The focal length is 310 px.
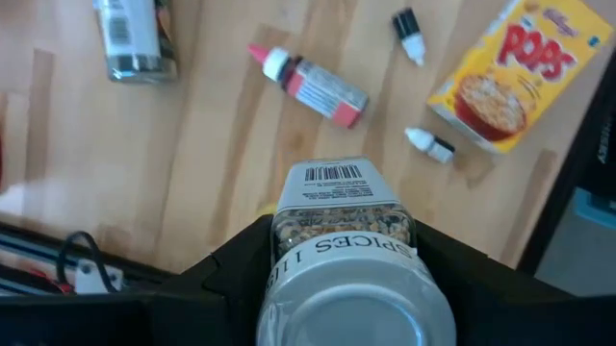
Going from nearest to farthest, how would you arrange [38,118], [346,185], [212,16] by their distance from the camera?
[346,185] → [212,16] → [38,118]

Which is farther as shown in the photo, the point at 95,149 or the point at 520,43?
the point at 95,149

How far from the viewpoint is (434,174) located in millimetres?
317

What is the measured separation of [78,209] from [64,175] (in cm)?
3.9

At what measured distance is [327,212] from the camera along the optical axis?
89 mm

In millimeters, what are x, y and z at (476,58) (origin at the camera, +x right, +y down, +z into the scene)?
(136, -97, 252)

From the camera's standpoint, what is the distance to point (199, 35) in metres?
0.295

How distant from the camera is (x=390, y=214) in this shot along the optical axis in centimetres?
8.8

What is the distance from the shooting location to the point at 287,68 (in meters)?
0.272

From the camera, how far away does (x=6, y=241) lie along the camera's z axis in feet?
1.089

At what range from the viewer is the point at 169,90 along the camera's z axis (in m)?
0.308

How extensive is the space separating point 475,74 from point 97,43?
0.350 m

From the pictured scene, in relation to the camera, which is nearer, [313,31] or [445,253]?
[445,253]

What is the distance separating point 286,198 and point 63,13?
34.2 cm

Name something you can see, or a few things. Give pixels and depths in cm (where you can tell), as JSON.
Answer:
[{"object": "red bottle", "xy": [310, 86], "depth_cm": 26.9}, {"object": "spice jar", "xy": [343, 231]}]

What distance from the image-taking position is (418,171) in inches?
12.46

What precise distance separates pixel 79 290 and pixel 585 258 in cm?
96.4

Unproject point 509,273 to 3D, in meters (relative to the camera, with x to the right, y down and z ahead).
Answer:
(0.043, 0.021, 0.066)
